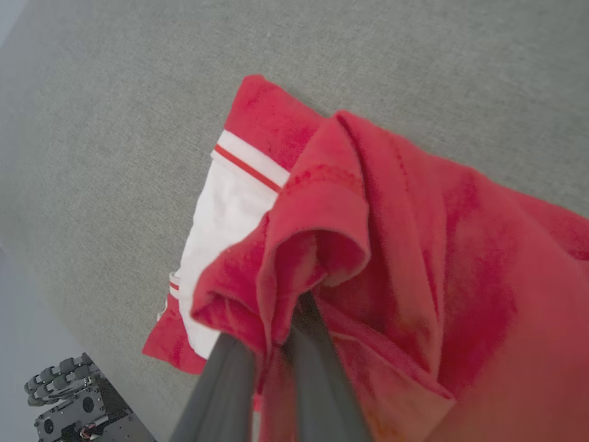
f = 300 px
Quick one: the spot at <45, 66> nearer the lens than the spot at <172, 312>? Answer yes or no.
No
Can you tell how far the spot at <31, 173> is from the camera?
27.9 cm
Checking: how far is the spot at <172, 312> from the spot at <102, 35>?
27.4 cm
